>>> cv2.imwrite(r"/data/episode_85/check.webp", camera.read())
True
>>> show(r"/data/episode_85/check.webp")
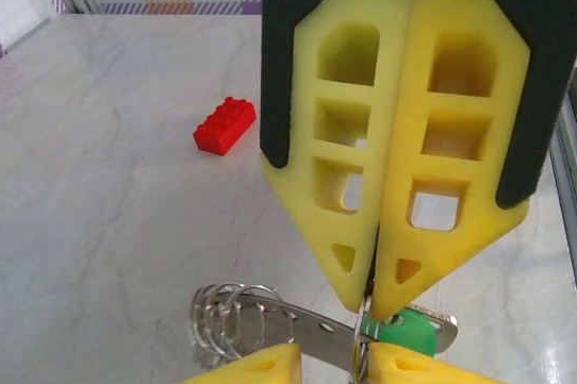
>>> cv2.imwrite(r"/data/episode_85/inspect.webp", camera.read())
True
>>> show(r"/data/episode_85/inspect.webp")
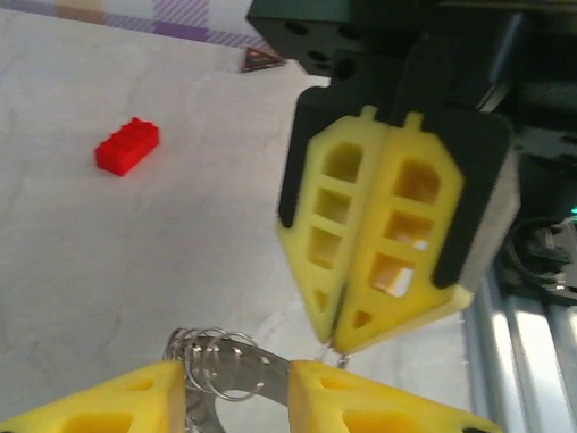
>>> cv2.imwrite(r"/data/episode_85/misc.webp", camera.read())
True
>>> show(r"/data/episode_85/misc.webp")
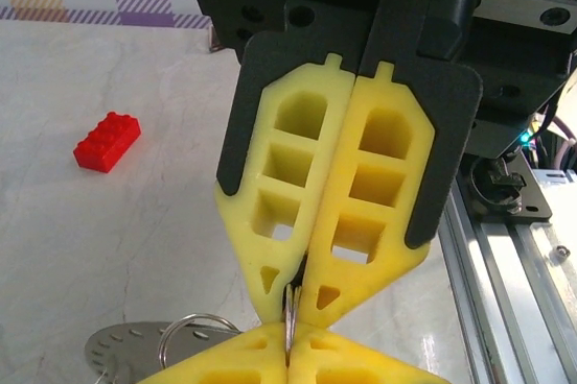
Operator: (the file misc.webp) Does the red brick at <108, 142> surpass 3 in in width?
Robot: No
